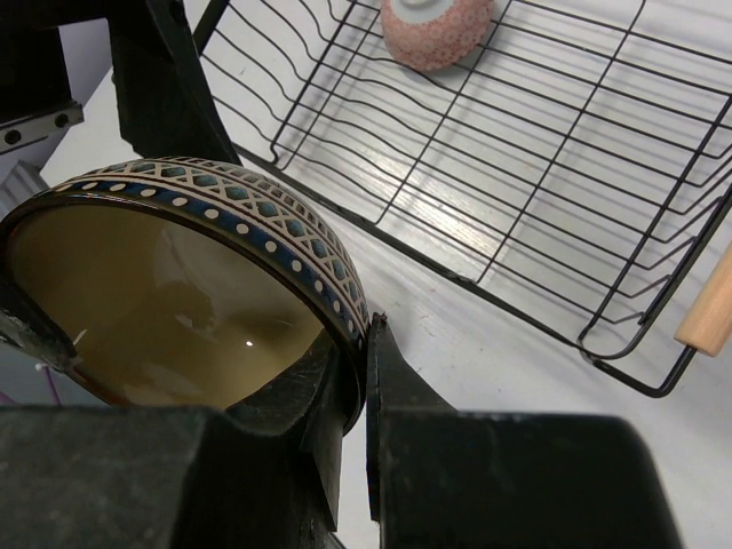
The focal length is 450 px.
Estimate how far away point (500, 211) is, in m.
0.431
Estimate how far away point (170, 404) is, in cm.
17.9
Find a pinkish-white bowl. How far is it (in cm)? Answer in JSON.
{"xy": [435, 29], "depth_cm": 42.1}
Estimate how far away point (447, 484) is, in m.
0.031
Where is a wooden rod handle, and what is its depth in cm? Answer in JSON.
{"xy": [703, 309], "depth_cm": 20.5}
